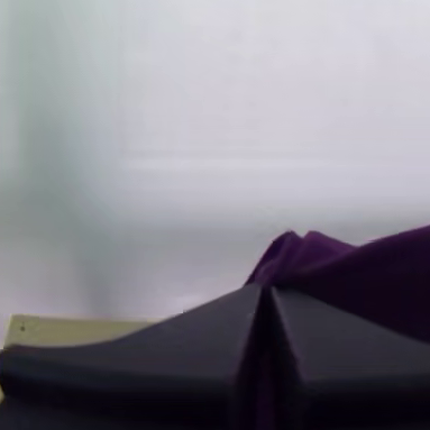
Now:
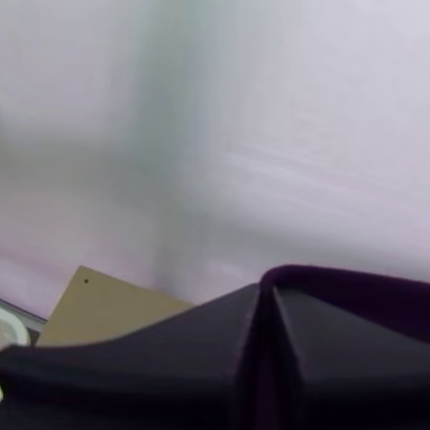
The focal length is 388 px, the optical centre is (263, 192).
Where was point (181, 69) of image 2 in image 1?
[51, 83]
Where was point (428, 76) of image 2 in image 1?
[295, 22]
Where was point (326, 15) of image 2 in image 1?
out of view
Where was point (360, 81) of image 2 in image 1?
[228, 45]
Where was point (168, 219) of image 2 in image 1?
[82, 243]
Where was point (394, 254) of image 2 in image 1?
[319, 215]
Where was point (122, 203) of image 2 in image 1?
[34, 240]
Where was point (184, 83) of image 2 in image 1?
[57, 97]
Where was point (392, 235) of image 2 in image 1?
[309, 195]
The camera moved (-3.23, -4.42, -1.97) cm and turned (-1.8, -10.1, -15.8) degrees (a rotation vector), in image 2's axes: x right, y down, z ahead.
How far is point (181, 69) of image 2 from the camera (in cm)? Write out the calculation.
In image 1: (51, 83)
Lens distortion: too large to triangulate
Depth: about 43.1 cm
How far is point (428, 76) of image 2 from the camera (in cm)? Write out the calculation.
In image 1: (295, 22)
Lens distortion: too large to triangulate
Depth: about 40.7 cm
